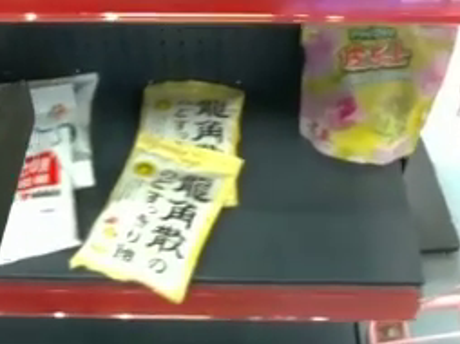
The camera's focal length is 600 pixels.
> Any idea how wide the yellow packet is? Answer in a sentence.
It measures about 12.3 cm.
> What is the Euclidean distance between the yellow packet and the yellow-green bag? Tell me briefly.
About 25.8 cm apart.
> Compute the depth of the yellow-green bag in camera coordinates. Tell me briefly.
Estimated at 68.8 cm.
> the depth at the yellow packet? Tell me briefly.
Looks like 69.3 cm.
